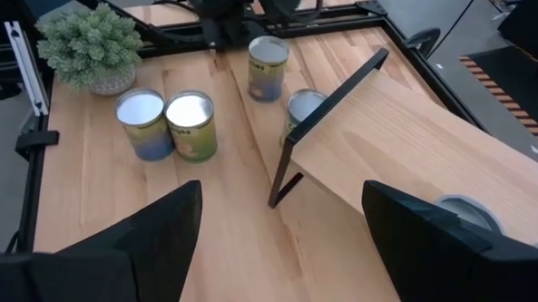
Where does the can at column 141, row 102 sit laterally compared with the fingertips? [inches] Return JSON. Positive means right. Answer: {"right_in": -7}
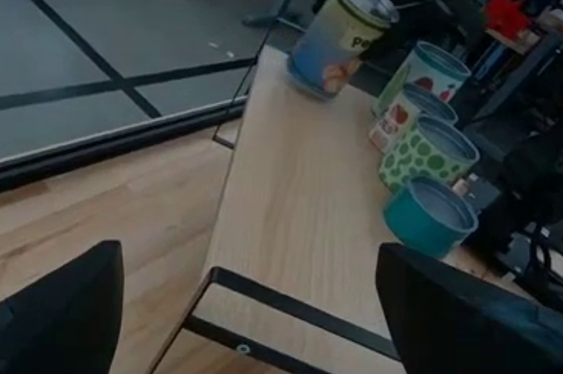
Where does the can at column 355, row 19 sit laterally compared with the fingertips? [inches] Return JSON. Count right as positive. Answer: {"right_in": 5}
